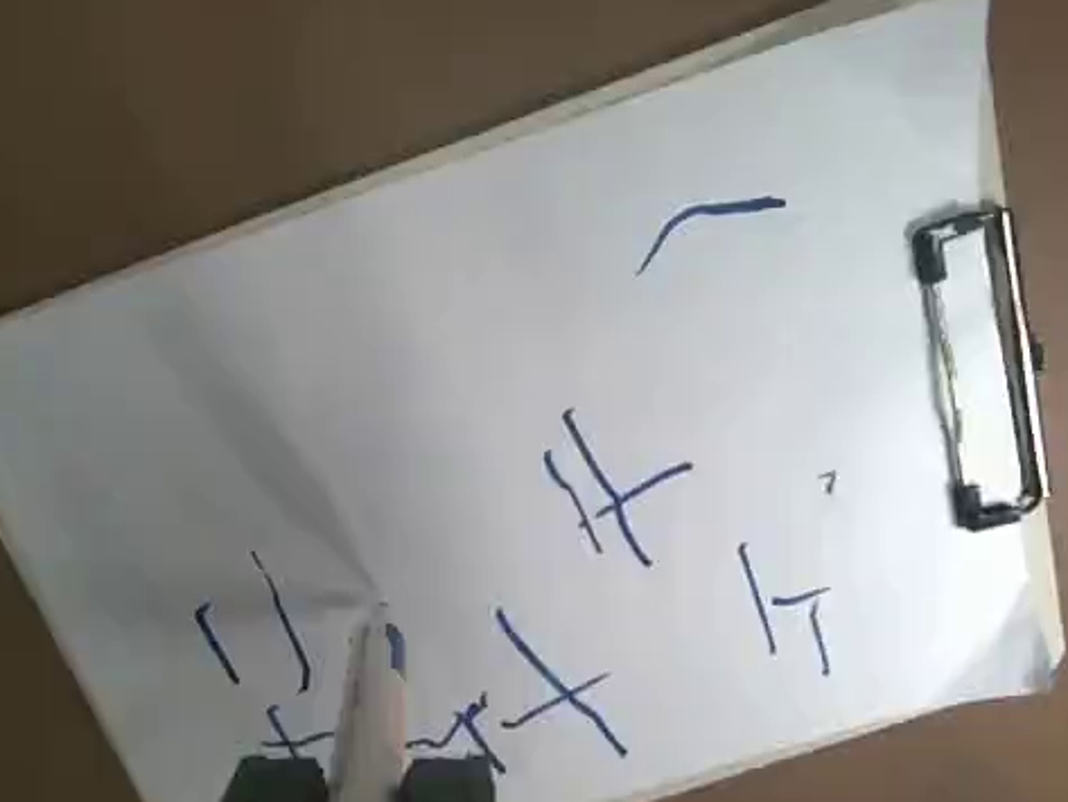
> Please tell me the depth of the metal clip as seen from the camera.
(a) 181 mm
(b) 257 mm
(b) 257 mm
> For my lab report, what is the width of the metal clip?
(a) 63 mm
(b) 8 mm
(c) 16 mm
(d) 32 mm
(d) 32 mm
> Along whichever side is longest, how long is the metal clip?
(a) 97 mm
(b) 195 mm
(a) 97 mm
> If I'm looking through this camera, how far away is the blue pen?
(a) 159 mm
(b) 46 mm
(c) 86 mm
(a) 159 mm
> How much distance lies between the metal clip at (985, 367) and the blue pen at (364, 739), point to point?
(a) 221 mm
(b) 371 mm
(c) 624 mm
(a) 221 mm
